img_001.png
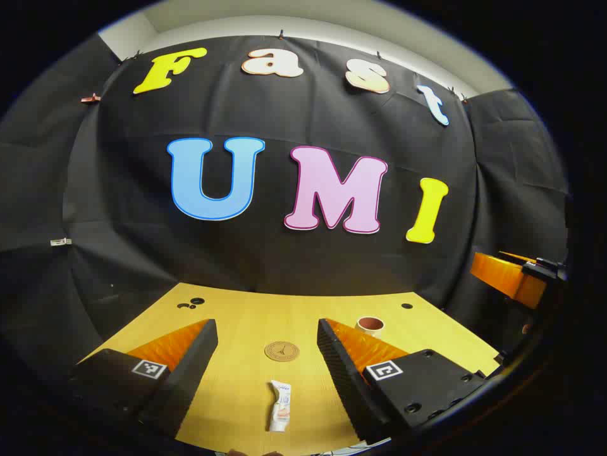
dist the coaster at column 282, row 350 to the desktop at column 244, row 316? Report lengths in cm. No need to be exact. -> about 19 cm
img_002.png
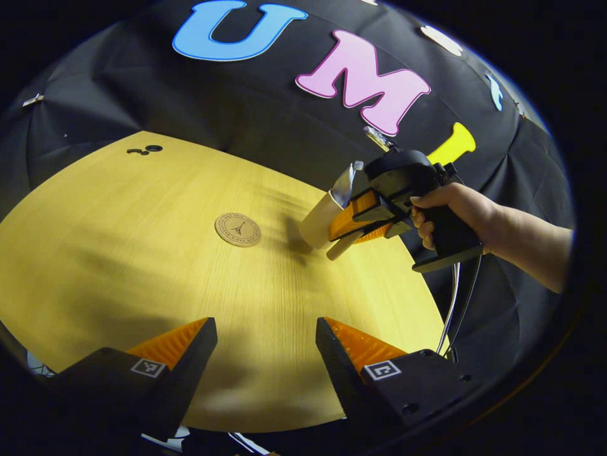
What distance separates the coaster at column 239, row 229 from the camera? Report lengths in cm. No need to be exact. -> about 37 cm
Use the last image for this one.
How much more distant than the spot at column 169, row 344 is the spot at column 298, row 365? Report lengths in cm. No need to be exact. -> about 14 cm
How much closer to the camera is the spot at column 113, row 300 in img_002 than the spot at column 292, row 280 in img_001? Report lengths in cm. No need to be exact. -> 59 cm
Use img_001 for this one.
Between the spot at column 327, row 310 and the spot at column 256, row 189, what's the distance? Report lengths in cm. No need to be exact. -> about 54 cm
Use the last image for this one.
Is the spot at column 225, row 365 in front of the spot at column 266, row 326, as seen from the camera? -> yes
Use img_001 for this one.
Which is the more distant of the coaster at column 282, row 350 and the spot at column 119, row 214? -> the spot at column 119, row 214
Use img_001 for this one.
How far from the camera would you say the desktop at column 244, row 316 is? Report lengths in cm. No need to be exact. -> about 56 cm
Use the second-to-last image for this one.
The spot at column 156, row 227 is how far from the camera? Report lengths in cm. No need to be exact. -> about 60 cm
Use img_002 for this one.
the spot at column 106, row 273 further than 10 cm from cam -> yes
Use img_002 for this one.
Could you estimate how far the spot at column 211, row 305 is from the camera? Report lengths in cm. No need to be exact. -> about 23 cm
